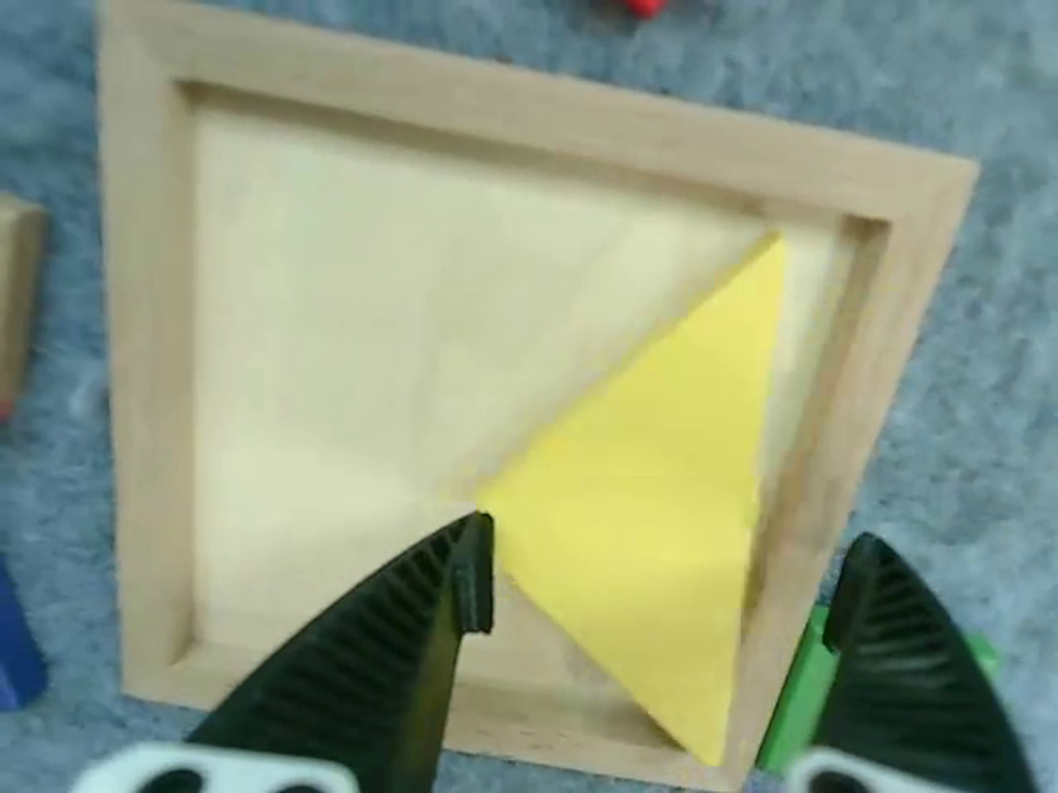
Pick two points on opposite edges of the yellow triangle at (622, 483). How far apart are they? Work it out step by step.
Physical size ≈ 4.1 cm
Edges: (508, 467), (757, 502)
Size in pixels = √((757 - 508)² + (502 - 467)²) = 251 px
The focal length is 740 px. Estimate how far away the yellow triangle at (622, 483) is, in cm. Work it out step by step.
Depth = focal length · physical size / size in pixels = 740 · 4.1 / 251 = 12.1 cm
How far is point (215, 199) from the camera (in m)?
0.114
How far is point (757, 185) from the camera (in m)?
0.104
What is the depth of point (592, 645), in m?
0.131
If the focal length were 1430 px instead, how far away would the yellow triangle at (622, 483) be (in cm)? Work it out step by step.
Depth = focal length · physical size / size in pixels = 1430 · 4.1 / 251 = 23.4 cm
